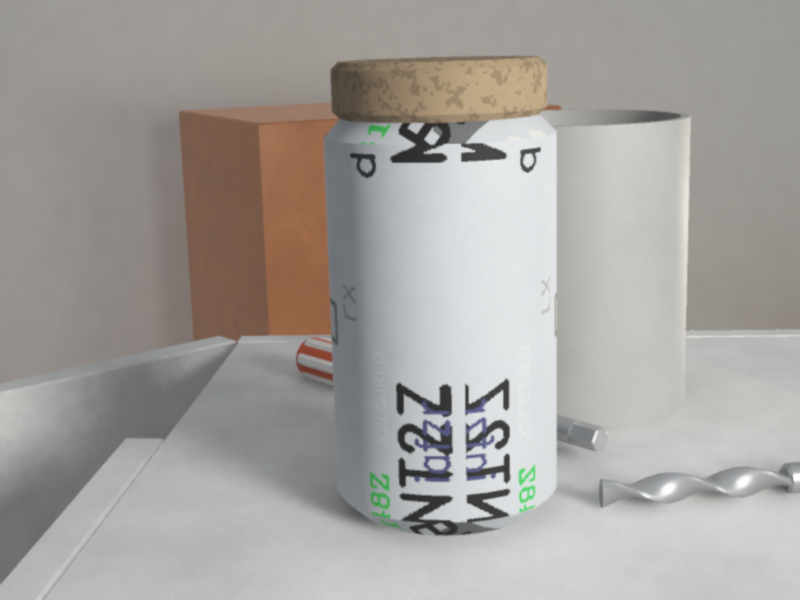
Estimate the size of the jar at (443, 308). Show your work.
Real size ~ 12.6 cm
Edge pixels: (437, 57), (450, 535)
Apparent size = sqrt((450 - 437)**2 + (535 - 57)**2) = 478 px
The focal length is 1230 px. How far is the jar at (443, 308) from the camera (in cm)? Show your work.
Distance from the camera = focal length * real size / apparent size = 1230 * 12.6 / 478 = 32.4 cm
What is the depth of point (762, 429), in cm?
41.1
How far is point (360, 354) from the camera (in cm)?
32.5
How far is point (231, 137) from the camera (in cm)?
223.2
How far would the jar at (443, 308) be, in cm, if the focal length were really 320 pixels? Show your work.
Distance from the camera = focal length * real size / apparent size = 320 * 12.6 / 478 = 8.4 cm
